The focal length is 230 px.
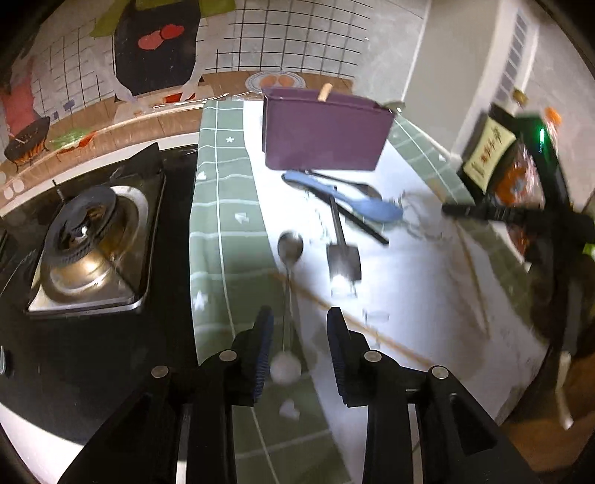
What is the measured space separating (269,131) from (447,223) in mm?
290

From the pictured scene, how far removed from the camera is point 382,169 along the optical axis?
14.14 inches

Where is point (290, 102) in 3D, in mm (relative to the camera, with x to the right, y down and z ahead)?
(-10, -177, 230)

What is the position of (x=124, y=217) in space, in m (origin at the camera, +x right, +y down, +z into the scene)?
(-0.200, -0.039, 0.204)

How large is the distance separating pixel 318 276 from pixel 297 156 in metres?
0.177

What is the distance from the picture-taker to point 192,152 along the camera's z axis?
1.028 ft

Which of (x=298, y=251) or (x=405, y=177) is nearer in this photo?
(x=298, y=251)

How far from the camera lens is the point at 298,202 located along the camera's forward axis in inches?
10.72

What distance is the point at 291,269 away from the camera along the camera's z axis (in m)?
0.210

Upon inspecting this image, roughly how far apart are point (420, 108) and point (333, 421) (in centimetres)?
58.5

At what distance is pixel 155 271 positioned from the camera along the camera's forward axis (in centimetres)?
18.2

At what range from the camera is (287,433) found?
12.1 centimetres

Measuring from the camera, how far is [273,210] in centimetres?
25.6

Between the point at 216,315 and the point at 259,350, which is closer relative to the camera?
the point at 259,350

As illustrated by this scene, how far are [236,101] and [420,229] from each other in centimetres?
38.2

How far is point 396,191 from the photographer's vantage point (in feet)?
1.061

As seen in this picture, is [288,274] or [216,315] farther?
[288,274]
